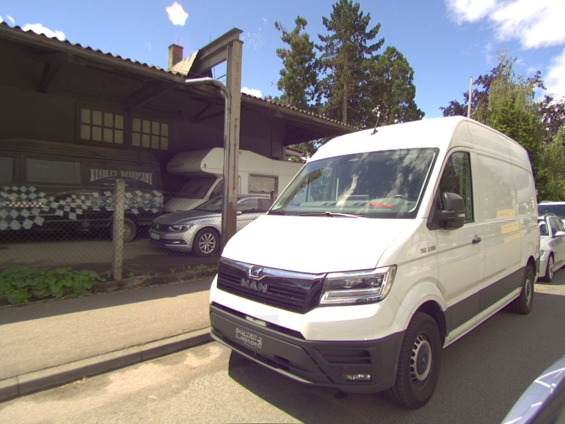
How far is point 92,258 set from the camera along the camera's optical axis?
6.92 metres

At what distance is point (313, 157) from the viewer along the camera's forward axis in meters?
4.58

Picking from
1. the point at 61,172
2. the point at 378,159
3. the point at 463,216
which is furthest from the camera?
the point at 61,172

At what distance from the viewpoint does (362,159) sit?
3.72 metres

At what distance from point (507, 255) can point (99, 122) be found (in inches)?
448

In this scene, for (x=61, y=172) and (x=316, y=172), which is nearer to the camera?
(x=316, y=172)

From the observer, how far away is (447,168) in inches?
135

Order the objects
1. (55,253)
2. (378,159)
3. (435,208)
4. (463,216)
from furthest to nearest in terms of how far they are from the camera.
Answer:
(55,253)
(378,159)
(463,216)
(435,208)

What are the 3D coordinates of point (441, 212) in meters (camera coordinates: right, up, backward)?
(1.32, 0.00, -2.97)

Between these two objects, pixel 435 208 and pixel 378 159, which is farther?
pixel 378 159

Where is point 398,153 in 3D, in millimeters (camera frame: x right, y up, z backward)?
(1195, 585, -3671)

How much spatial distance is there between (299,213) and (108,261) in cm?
400

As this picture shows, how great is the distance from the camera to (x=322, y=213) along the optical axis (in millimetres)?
3251

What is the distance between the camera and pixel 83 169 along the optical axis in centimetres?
852

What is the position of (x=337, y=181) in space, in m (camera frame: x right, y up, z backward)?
(0.78, 0.43, -5.06)

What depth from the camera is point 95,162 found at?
28.8ft

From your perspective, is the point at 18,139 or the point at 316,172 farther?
the point at 18,139

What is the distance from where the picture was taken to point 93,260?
268 inches

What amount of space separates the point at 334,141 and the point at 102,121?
30.9ft

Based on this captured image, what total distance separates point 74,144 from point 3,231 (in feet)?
8.32

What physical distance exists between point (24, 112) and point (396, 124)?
1044cm

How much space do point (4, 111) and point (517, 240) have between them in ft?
39.5

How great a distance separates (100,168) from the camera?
886 cm
